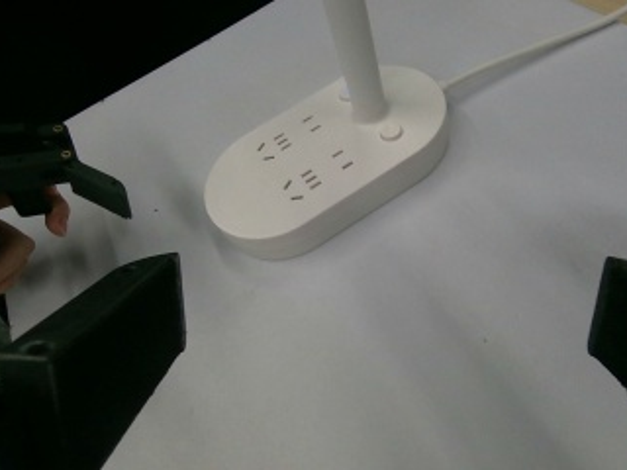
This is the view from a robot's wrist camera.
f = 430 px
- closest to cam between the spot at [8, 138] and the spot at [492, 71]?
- The spot at [8, 138], I think.
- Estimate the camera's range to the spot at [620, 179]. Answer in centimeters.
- That's 24.4 centimeters.
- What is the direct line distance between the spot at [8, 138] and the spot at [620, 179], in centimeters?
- Around 36.2 centimeters.
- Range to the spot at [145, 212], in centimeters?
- I'd say 35.2 centimeters.
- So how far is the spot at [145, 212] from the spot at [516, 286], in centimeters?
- roughly 28.0 centimeters
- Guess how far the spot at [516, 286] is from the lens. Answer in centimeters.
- Estimated at 23.1 centimeters.
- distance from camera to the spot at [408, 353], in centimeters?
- Somewhere near 23.1 centimeters.
